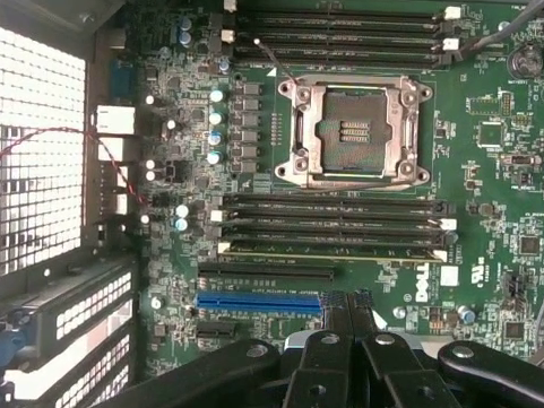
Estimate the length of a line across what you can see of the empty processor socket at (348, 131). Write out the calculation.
Physical span ~ 8.5 cm
Edge pixels: (291, 131), (418, 133)
Span in pixels = sqrt((418 - 291)**2 + (133 - 131)**2) = 127 px
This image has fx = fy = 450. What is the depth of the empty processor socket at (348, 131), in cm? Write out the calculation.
Depth = focal length * physical span / span in pixels = 450 * 8.5 / 127 = 30.1 cm
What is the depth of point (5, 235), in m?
0.202
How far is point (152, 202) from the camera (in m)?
0.288
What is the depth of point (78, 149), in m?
0.263
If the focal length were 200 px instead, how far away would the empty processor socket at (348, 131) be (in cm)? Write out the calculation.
Depth = focal length * physical span / span in pixels = 200 * 8.5 / 127 = 13.4 cm
